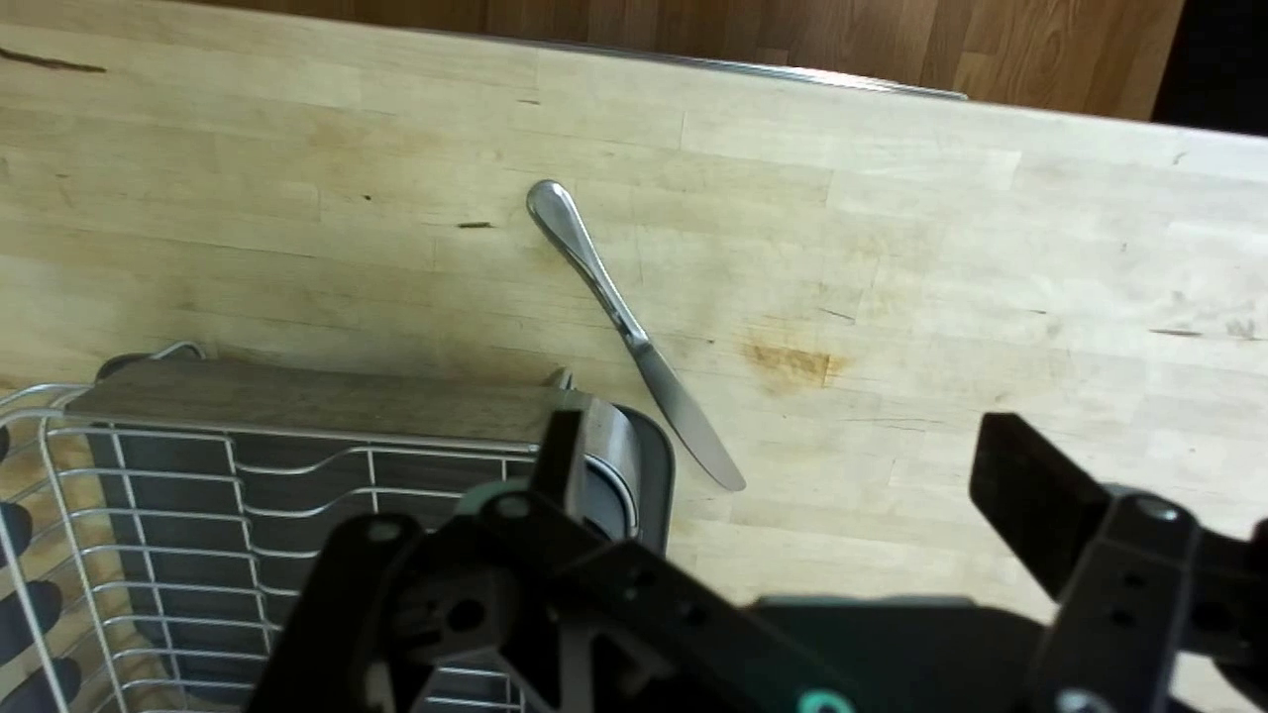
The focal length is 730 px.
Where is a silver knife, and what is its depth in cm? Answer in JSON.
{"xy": [552, 209], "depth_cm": 43.7}
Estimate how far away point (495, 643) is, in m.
0.11
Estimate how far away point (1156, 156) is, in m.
0.41
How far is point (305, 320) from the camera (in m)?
0.48
